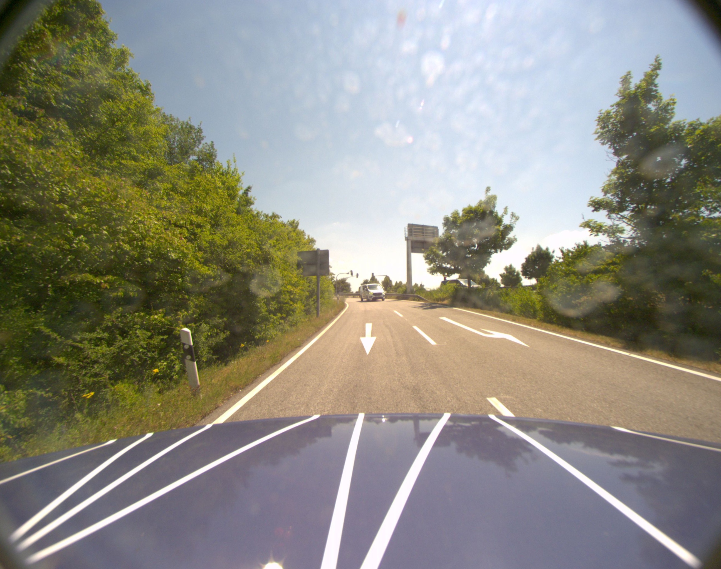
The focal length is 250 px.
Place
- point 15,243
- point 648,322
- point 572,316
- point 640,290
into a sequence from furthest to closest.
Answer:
point 572,316 > point 648,322 > point 640,290 > point 15,243

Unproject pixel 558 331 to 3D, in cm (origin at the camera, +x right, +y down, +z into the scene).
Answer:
(629, 140, 810)

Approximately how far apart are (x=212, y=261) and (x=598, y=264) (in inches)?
481

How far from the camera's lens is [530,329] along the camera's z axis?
8.50 m

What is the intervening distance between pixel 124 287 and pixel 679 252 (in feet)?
40.3

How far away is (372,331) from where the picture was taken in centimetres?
929

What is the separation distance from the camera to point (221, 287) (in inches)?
277

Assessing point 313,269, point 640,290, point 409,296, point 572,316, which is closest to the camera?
point 640,290

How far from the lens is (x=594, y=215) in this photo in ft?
29.2

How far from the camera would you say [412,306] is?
61.0ft

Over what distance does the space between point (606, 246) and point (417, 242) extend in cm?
2152

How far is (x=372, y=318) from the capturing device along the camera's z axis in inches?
519

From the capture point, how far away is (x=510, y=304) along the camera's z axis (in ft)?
43.0

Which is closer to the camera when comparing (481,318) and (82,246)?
(82,246)

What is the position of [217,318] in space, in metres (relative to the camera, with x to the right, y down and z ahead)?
(-3.41, 0.73, 5.98)

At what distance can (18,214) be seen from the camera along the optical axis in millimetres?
3644

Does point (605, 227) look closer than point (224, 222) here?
No

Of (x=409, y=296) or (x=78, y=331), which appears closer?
(x=78, y=331)

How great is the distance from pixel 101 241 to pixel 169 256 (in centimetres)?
101

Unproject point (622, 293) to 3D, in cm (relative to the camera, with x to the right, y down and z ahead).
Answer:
(702, 17, 683)

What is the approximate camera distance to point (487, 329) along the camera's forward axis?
8612 millimetres

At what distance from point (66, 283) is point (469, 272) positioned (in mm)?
18869

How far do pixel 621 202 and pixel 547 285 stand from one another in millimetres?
3580
